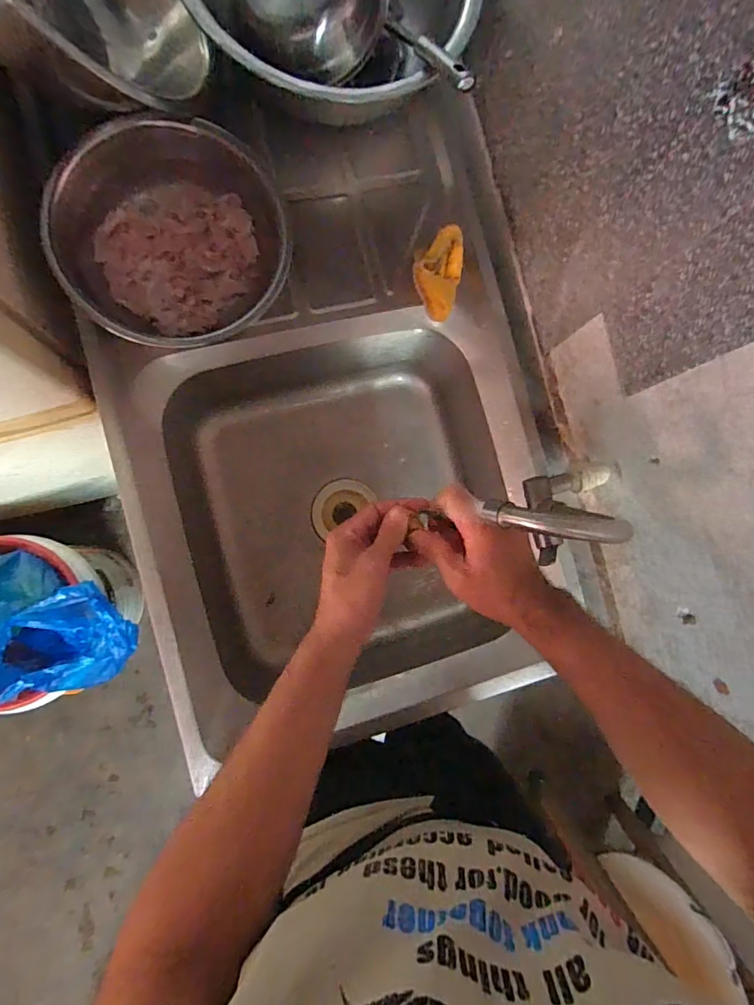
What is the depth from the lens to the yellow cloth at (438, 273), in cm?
58.3
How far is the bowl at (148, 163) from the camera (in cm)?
52.6
